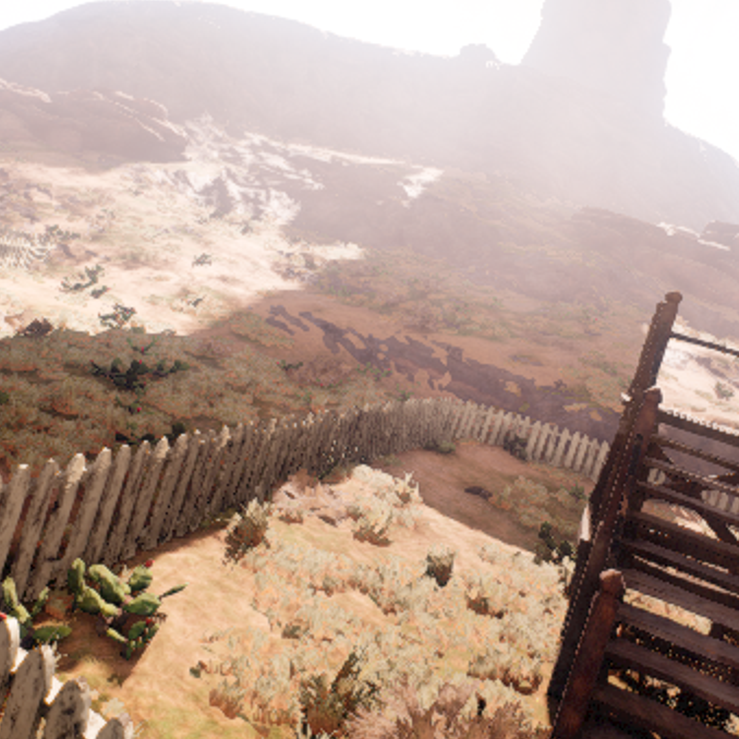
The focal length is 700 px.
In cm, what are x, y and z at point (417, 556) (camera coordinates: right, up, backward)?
(58, -207, -807)

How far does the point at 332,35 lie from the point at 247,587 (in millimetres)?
73235

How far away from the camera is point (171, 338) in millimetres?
17718

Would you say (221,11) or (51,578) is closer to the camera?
(51,578)

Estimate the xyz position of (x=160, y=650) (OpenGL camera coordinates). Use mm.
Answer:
(-1386, -1875, -5095)

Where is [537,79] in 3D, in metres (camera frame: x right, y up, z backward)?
(17.72, 30.66, -69.48)

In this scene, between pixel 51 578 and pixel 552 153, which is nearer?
pixel 51 578

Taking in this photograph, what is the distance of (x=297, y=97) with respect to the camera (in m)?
62.8

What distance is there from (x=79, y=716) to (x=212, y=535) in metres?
4.39

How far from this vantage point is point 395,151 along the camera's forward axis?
60.5 m

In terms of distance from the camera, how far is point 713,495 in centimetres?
1582

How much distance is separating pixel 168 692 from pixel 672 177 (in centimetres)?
7248

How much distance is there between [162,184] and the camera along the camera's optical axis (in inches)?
1646

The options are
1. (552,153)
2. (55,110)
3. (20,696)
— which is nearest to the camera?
(20,696)

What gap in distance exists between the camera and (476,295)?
3324 centimetres

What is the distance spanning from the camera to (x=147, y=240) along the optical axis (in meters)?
30.3

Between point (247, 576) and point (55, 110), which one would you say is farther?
point (55, 110)

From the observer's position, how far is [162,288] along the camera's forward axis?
24698mm

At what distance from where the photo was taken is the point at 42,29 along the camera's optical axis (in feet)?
194

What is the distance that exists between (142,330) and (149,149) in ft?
105

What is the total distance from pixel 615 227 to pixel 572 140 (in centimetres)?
2471

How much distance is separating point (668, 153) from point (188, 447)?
74638mm

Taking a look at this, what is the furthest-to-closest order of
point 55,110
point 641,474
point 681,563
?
point 55,110
point 641,474
point 681,563
